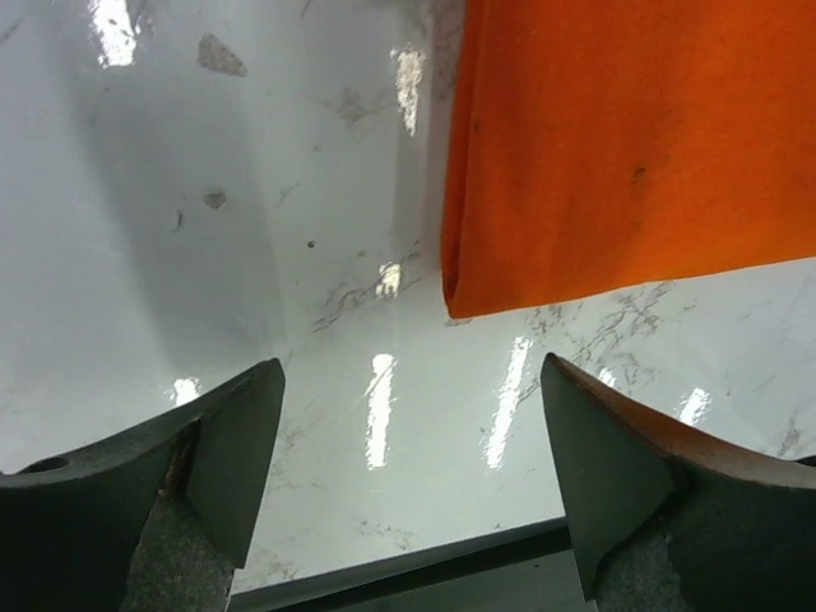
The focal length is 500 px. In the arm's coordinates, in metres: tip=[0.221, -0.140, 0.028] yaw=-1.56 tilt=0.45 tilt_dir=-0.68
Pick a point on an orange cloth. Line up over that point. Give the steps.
Orange cloth: pixel (633, 139)
Spot straight below the gripper: (391, 331)
Offset right in the picture ≈ 0.062 m
Offset up in the picture ≈ 0.063 m
Picture right, in the arm's axes = (cos(yaw), sin(yaw)) = (cos(-1.56), sin(-1.56)) = (0.011, -1.000)
Picture up, in the arm's axes = (-sin(yaw), cos(yaw)) = (1.000, 0.011)
Move = offset right × picture right + offset up × picture up = 0.062 × (0.011, -1.000) + 0.063 × (1.000, 0.011) = (0.064, -0.061) m
Goal = tip + move = (0.221, -0.140) + (0.064, -0.061) = (0.285, -0.201) m
Length of the move = √(0.064² + (-0.061)²) = 0.088 m
Lined up before moving (within 0.02 m)? 0.088 ≥ 0.02, so no
